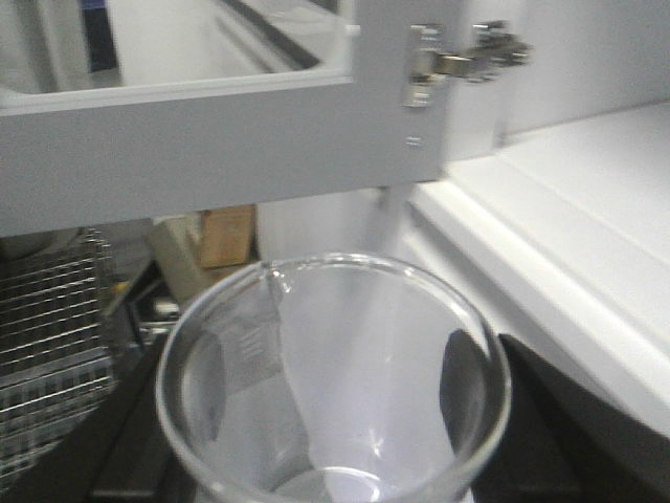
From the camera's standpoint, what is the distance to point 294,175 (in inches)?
15.21

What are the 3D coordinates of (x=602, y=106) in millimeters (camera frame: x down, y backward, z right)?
(-125, -516, 265)

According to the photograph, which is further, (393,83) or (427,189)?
(427,189)

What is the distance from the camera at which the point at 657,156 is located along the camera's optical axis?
18.33 inches

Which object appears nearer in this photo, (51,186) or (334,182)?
(51,186)

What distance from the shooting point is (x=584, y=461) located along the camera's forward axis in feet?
0.24

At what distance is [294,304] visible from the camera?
0.389ft

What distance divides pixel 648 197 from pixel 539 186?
0.275 feet

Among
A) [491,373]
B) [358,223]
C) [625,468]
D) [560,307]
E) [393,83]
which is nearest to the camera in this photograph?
[625,468]

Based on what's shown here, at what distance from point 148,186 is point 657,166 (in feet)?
1.38

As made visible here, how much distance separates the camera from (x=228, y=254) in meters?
1.18

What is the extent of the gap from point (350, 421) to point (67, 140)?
0.943 feet

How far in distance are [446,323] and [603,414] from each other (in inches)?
1.34

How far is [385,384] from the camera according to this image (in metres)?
0.12

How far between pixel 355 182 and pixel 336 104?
0.07m

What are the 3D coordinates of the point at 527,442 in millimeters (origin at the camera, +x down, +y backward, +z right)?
(33, -81, 30)

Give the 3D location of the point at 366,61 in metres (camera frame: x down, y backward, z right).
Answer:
(-0.117, -0.353, 0.023)

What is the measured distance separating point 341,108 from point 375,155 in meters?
0.05

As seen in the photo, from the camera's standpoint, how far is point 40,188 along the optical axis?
1.114 feet

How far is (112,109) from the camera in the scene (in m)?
0.33

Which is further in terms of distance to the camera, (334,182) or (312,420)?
(334,182)

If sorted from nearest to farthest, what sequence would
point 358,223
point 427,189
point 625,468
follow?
point 625,468 < point 427,189 < point 358,223

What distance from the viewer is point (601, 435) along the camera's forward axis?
2.83 inches
